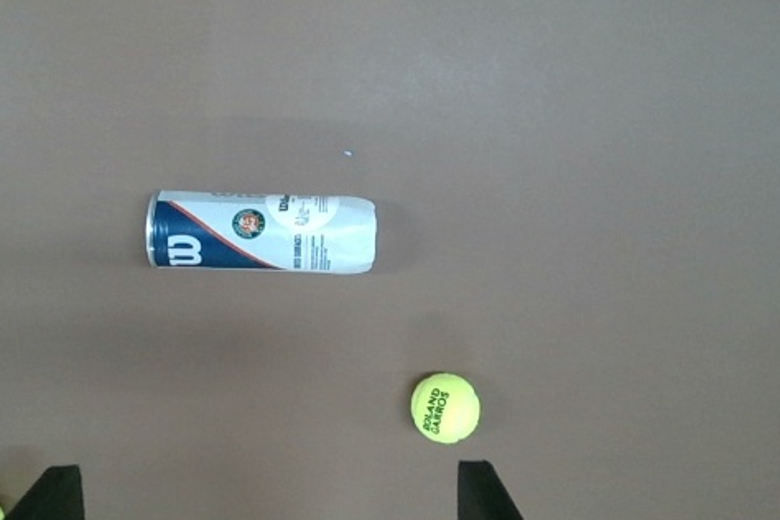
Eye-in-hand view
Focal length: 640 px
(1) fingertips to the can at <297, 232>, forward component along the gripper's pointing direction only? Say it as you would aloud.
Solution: Forty-three centimetres
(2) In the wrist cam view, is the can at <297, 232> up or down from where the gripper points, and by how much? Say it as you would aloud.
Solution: Up two centimetres
